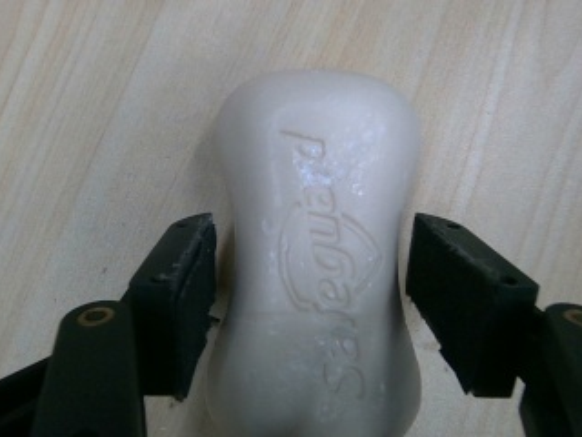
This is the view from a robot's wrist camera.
Operator: Distance between the soap bar near (321,264) and the spot at pixel (70,73) please
Options: 11.5 inches | 5.5 inches | 3.9 inches | 8.0 inches
Robot: 3.9 inches
Operator: The spot at pixel (277,346) and the spot at pixel (337,252): distance?
Options: 0.2 inches | 1.0 inches | 0.5 inches
Robot: 1.0 inches
Operator: Of the two, the soap bar near (321,264) and the spot at pixel (224,31), which is closest to the camera?
Options: the soap bar near (321,264) | the spot at pixel (224,31)
Robot: the soap bar near (321,264)
Operator: Judging from the image, how far is the spot at pixel (577,93) from the spot at pixel (495,270)?
Options: 1.7 inches | 3.6 inches | 0.8 inches
Robot: 3.6 inches
